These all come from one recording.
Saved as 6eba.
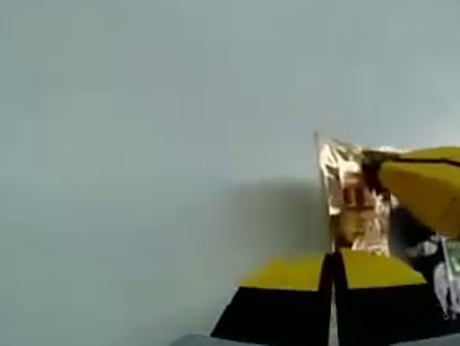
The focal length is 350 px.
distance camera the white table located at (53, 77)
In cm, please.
The camera is separated from the white table located at (53, 77) by 11.9 centimetres.
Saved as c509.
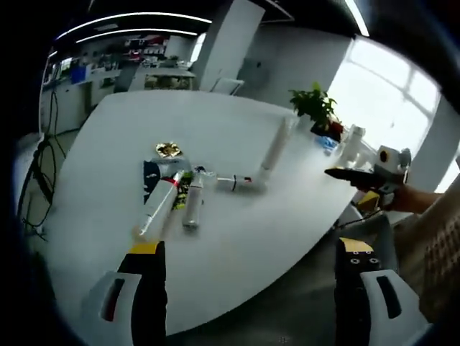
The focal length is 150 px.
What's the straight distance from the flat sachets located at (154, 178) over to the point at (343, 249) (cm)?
As the crow flies, the flat sachets located at (154, 178) to the point at (343, 249) is 33.4 centimetres.
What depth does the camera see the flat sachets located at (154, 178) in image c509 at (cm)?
By my estimate, the flat sachets located at (154, 178) in image c509 is 28.4 centimetres from the camera.
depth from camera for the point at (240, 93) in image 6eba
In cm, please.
The picture puts the point at (240, 93) in image 6eba at a depth of 16.1 centimetres.
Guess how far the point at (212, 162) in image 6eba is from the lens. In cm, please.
From the lens, the point at (212, 162) in image 6eba is about 14.1 centimetres away.
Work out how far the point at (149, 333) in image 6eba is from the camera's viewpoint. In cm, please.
The point at (149, 333) in image 6eba sits 10.6 centimetres from the camera.
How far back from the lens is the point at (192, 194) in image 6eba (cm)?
The point at (192, 194) in image 6eba sits 13.2 centimetres from the camera.
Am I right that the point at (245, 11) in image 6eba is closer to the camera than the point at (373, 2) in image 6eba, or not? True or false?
true
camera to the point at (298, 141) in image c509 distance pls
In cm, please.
The point at (298, 141) in image c509 is at a depth of 78.2 centimetres.
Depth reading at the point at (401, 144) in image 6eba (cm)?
Relative to the camera, the point at (401, 144) in image 6eba sits at a depth of 21.0 centimetres.
